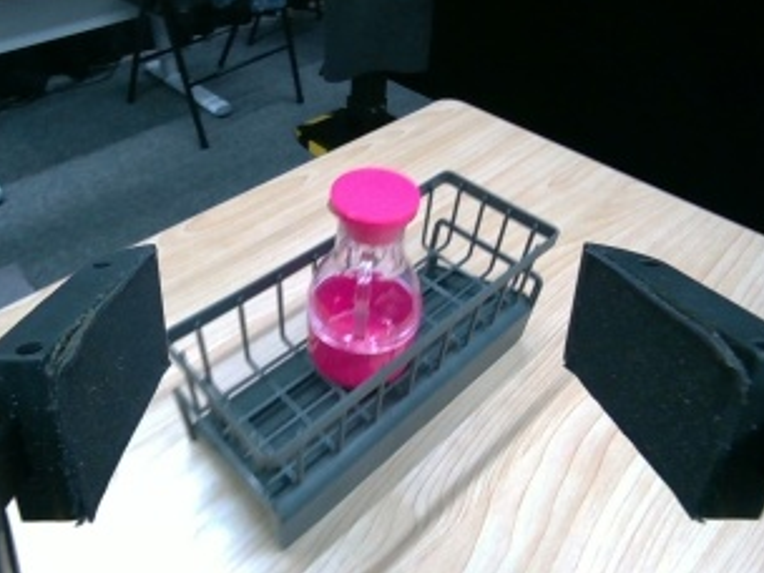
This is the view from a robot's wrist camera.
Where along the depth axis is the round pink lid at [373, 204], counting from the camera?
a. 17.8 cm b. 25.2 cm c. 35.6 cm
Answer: b.
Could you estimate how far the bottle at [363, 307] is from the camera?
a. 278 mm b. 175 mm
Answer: a.
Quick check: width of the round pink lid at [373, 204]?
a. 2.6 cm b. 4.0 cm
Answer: b.
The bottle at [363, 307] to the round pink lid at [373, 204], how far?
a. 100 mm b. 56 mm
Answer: b.
